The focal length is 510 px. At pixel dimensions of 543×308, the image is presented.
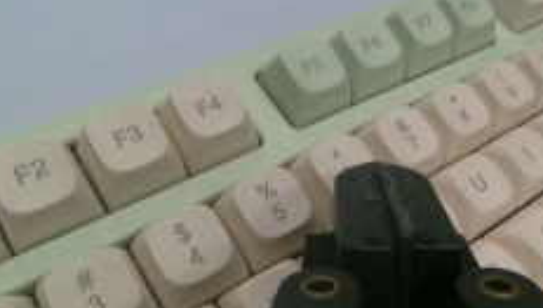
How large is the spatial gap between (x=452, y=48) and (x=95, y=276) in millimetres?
110

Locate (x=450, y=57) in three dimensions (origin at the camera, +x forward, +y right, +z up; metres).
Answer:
(0.146, 0.052, 0.028)

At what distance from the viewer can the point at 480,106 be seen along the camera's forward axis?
0.421 feet

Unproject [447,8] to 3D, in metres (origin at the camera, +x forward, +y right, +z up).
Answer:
(0.147, 0.051, 0.042)

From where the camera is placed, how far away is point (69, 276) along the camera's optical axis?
0.09 meters

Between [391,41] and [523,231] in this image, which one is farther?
[391,41]

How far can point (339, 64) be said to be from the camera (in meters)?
0.13

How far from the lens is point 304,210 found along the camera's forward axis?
105 mm

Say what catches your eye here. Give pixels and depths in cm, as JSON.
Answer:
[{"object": "keyboard", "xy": [179, 154], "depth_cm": 11.4}]

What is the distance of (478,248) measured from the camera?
0.11 m

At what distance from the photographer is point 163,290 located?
0.309 ft

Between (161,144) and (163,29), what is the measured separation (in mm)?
91

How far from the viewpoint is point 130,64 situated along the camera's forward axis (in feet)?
0.58

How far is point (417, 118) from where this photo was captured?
0.403 ft

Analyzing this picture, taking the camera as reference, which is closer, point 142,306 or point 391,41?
point 142,306

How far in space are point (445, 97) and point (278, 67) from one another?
0.04 m

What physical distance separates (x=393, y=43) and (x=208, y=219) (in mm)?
70

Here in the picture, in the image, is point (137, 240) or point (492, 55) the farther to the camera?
point (492, 55)
